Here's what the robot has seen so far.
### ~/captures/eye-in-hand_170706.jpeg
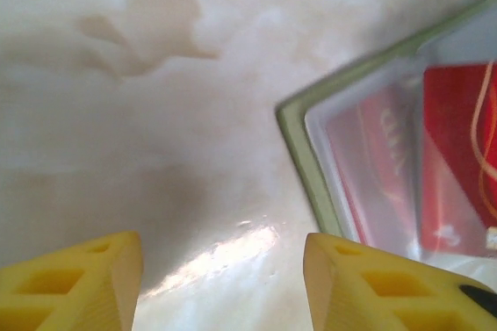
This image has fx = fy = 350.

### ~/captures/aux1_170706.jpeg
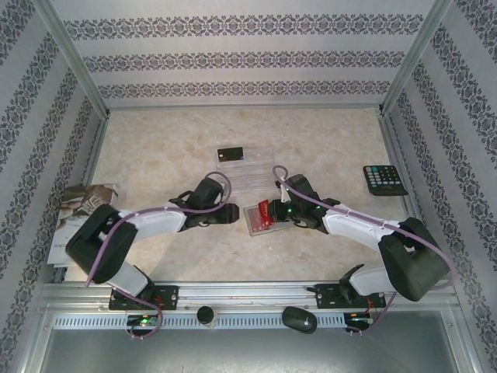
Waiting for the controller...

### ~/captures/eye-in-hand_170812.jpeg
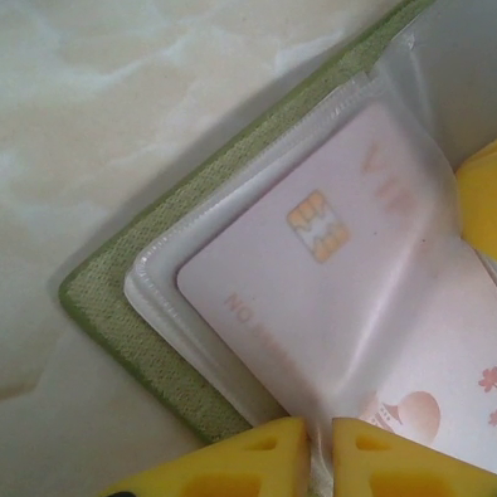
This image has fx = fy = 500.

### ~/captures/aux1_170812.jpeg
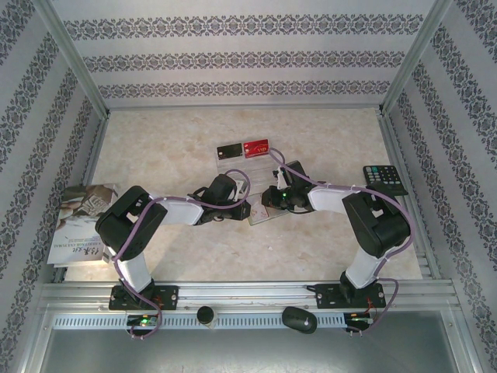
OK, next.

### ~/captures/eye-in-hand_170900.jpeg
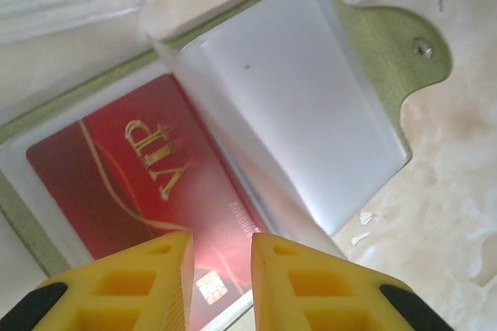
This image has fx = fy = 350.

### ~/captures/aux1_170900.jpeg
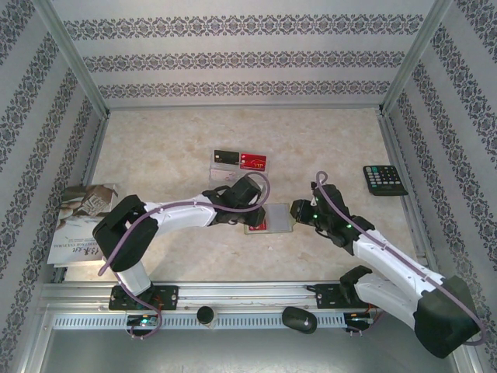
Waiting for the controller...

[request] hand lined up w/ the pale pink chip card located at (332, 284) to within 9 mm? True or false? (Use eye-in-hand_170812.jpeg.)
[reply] False.
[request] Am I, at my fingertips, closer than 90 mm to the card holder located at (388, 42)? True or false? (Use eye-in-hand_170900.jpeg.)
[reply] False.
